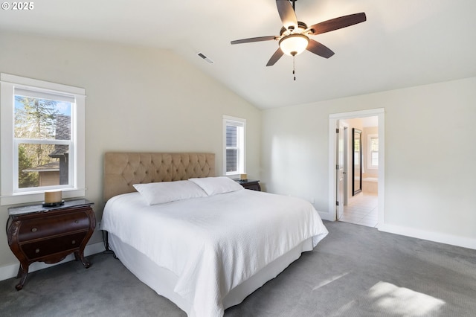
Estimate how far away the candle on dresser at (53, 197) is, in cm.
252.9
